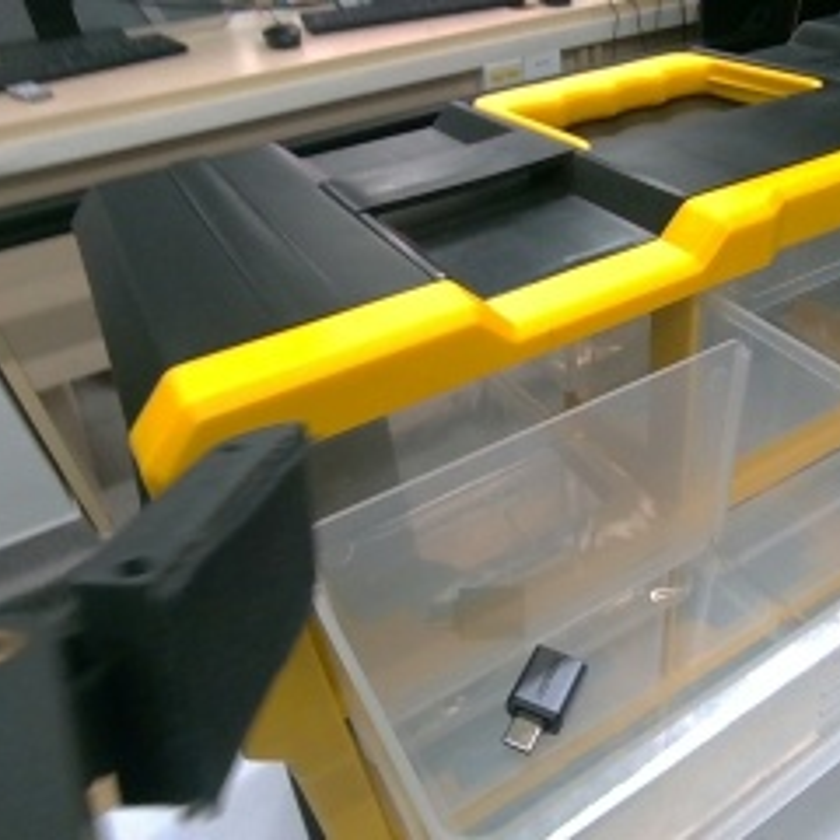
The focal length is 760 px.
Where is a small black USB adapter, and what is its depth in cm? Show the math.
Pixel: (551, 677)
Edge pixels: (518, 750), (560, 654)
Apparent span = √((560 − 518)² + (750 − 654)²) = 105 px
True span ≈ 2.5 cm
Distance = focal length × true span / apparent span = 760 × 2.5 / 105 = 18.1 cm
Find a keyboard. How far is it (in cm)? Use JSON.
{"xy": [71, 57], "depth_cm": 130.2}
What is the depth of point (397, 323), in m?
0.151
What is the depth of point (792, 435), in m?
0.180
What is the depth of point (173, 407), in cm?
13.5
